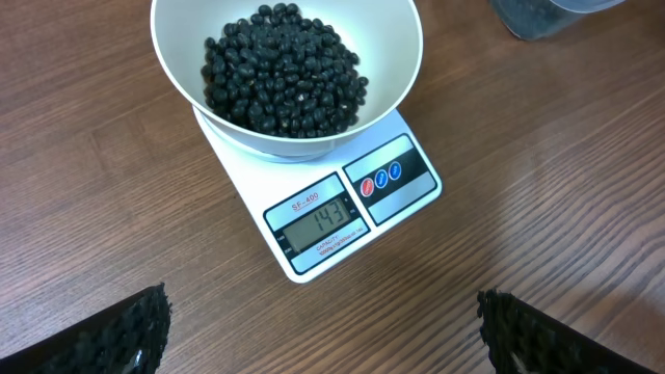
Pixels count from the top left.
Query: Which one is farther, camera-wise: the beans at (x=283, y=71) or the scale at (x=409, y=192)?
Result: The scale sits farther back.
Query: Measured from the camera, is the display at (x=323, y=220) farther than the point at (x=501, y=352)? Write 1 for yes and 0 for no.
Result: 1
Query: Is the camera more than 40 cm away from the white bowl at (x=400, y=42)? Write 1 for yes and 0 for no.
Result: 0
